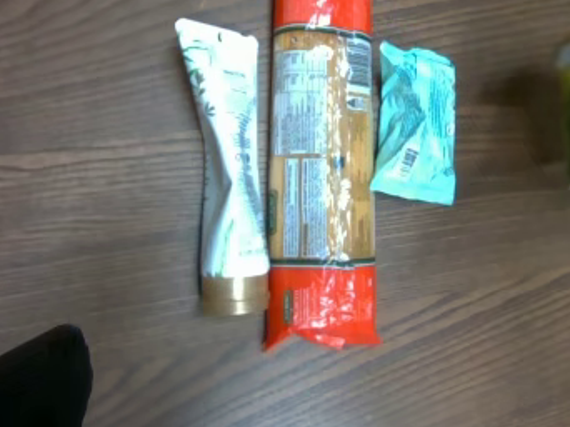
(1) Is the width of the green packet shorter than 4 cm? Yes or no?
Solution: no
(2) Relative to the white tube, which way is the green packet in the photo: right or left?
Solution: right
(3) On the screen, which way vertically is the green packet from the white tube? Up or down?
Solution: down
